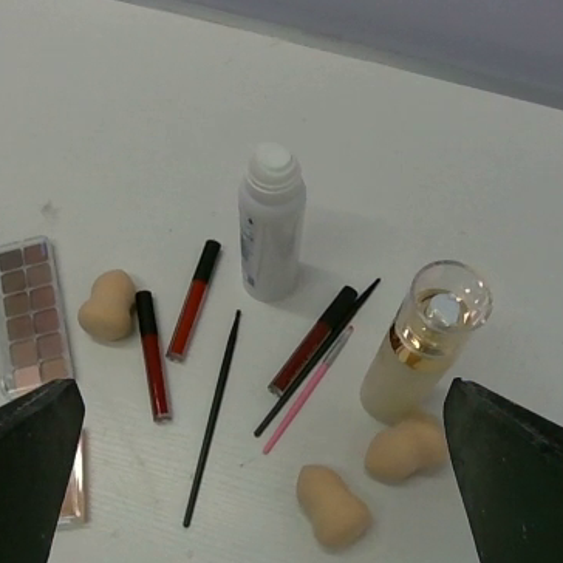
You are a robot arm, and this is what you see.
To give the black brush @ (212, 418) more sideways clearance from the amber bottle @ (427, 344), which way should the black brush @ (212, 418) be slid in the image, left or right?
Answer: left
Which of the black brush @ (212, 418) or the nude palette @ (28, 313) does not have the other one to its left, from the camera's view?
Answer: the nude palette
Which side should I shove the amber bottle @ (427, 344) from, left or right, so it slides out of the frame across the closer side edge?
Answer: left
Is the nude palette @ (28, 313) in the direction the gripper goes when it moves right in the camera image?
Answer: no
If a horizontal line sweeps down the photo from its top edge, which would it touch first, the nude palette @ (28, 313) or the black brush @ (212, 418)?
Answer: the nude palette
